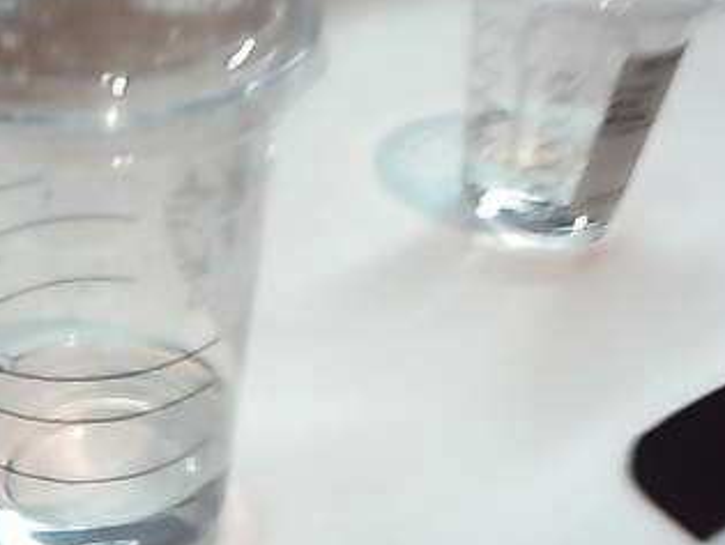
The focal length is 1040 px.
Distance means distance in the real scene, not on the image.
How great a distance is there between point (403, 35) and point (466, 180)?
170 mm

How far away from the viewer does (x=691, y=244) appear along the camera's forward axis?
42.9 cm

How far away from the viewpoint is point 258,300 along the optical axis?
0.367m

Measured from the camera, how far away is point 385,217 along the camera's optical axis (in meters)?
0.422

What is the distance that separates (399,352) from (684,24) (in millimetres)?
147

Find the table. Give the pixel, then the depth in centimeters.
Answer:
(426, 412), 33.1 centimeters

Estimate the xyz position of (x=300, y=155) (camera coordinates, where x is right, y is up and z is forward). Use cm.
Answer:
(-2.7, 5.1, 45.5)

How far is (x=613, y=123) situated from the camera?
15.09 inches

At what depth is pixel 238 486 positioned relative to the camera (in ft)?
0.967

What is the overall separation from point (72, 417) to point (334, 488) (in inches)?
3.98

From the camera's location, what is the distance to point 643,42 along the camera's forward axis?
1.189ft

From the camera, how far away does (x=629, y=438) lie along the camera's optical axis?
33.2cm

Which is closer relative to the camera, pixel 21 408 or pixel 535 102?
pixel 21 408

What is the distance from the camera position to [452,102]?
0.511 m

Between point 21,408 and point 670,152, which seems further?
point 670,152

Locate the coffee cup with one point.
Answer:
(67, 261)

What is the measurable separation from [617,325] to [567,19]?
0.108 m

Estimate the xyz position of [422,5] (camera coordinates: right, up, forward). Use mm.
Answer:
(34, 154, 609)

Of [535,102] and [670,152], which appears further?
[670,152]
